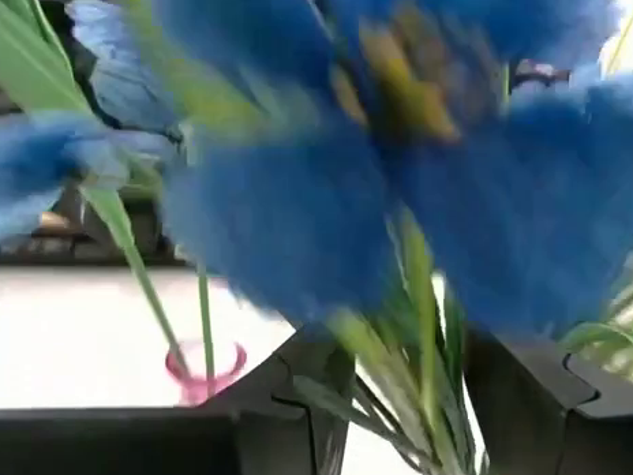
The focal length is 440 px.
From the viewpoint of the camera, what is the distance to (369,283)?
0.07 metres

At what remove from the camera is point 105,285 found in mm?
472

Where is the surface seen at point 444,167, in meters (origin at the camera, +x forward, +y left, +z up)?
(0.069, -0.021, 0.011)

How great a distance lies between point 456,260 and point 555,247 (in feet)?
0.06

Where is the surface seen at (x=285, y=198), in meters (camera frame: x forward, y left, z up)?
(0.071, 0.005, 0.006)

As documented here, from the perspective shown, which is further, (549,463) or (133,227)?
(133,227)

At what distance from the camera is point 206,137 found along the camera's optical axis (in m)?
0.07

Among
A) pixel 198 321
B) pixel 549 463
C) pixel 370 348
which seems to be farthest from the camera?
pixel 198 321

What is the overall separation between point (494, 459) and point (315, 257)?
51 millimetres

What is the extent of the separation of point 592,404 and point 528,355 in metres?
0.02

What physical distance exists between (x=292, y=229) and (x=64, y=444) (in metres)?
0.04

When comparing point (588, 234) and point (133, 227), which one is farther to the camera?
point (133, 227)

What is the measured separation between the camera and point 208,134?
7.1 centimetres

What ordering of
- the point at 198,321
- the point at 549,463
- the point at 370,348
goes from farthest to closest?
the point at 198,321 → the point at 370,348 → the point at 549,463

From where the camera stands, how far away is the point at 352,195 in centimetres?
7.0

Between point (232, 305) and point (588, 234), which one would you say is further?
point (232, 305)

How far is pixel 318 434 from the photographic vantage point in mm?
65

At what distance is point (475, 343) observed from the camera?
0.08 meters

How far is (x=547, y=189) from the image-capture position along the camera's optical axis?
6.9 cm

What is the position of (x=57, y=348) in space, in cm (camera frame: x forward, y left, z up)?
(38.2, 21.0, -9.1)

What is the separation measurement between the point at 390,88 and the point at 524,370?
0.05 m

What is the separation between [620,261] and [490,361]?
30 millimetres

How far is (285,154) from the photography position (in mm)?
69
